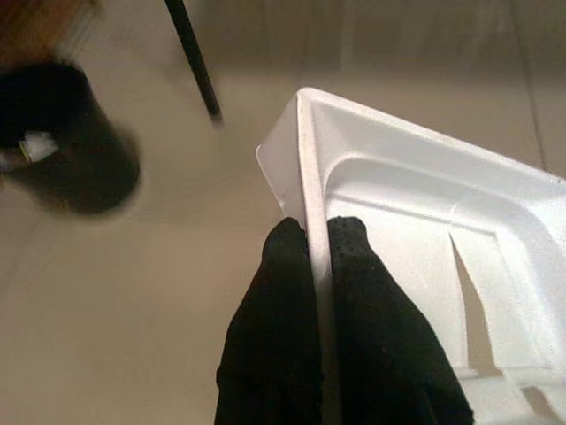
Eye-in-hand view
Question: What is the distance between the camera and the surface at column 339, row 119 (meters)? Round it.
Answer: Relative to the camera, the surface at column 339, row 119 sits at a depth of 0.12 meters.

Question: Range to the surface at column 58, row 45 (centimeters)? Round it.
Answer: The surface at column 58, row 45 appears at a camera distance of 104 centimeters.

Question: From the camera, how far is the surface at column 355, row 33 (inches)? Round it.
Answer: From the viewpoint of this photo, the surface at column 355, row 33 is 38 inches away.

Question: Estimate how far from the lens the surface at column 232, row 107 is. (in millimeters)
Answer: The range from the camera to the surface at column 232, row 107 is 897 millimeters.

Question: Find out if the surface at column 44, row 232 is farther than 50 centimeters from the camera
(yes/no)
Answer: yes

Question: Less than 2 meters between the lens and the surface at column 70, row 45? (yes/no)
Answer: yes

